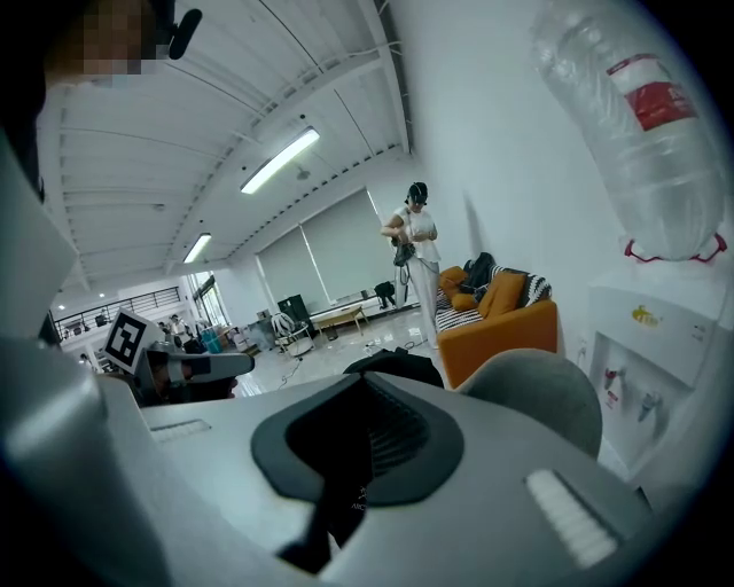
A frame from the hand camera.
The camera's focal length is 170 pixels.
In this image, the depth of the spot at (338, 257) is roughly 3622 millimetres.
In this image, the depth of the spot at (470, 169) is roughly 1108 millimetres.
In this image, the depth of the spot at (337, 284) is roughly 3767 millimetres.
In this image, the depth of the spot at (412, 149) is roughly 2553 millimetres.
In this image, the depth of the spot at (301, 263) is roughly 3873 millimetres.
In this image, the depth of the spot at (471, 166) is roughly 1070 millimetres.
